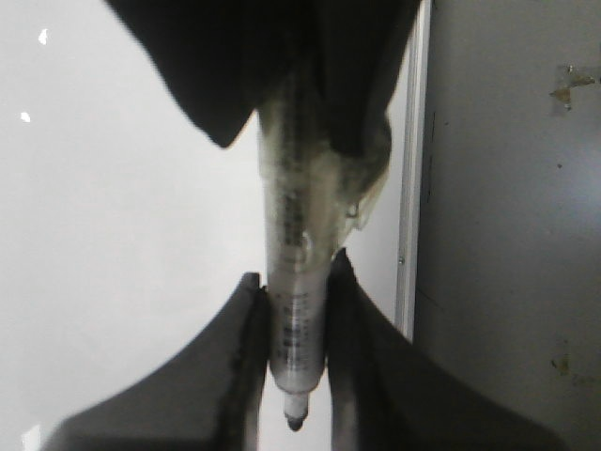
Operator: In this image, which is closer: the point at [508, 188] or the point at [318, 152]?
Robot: The point at [318, 152].
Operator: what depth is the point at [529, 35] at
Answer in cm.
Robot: 90.4 cm.
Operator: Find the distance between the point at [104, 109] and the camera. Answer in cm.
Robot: 26.9 cm.
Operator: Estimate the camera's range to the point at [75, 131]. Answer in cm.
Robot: 26.4 cm.
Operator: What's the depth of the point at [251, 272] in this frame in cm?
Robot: 11.4 cm.
